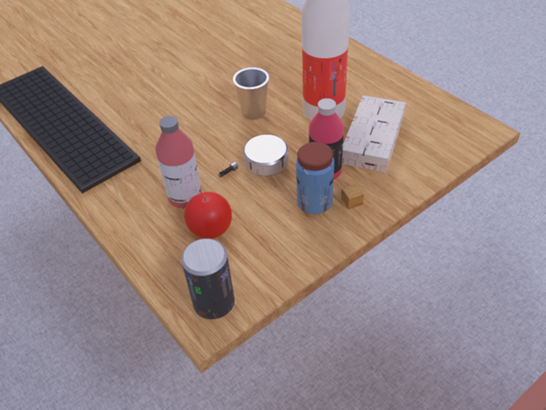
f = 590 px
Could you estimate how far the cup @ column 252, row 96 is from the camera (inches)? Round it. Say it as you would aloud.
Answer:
Forty-six inches
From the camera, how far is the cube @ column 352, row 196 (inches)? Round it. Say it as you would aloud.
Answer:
Forty-one inches
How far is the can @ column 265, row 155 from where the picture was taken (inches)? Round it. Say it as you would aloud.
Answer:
Forty-four inches
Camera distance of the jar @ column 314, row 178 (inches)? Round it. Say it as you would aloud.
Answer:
Thirty-eight inches
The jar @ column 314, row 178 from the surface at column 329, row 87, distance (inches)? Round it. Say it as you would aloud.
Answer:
Ten inches
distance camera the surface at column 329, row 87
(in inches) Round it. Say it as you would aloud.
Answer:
Forty-five inches
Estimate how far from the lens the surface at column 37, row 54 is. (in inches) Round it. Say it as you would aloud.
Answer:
Fifty-seven inches
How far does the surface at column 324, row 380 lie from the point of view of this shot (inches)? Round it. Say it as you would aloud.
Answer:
Fifty-nine inches
